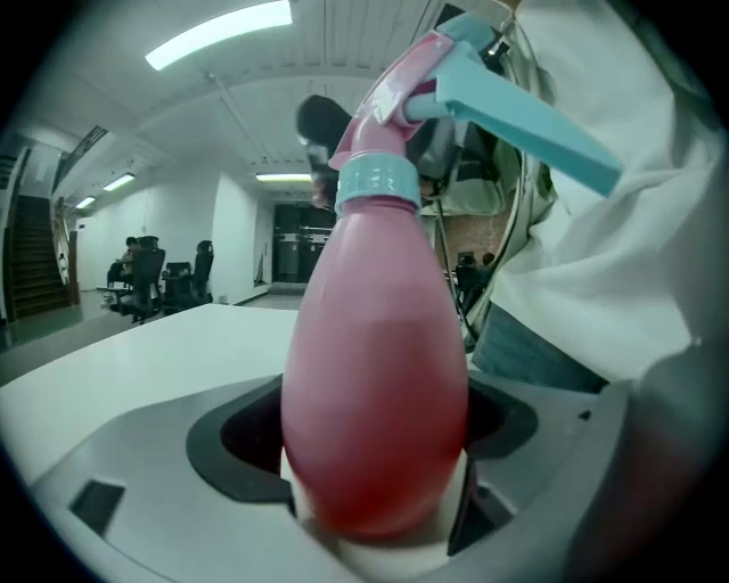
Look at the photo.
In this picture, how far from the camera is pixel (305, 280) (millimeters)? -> approximately 4107 mm
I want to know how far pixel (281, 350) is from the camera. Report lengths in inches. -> approximately 11.0 in
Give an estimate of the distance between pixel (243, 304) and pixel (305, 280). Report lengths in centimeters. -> approximately 157.7 cm
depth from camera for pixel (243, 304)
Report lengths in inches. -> approximately 114.4 in
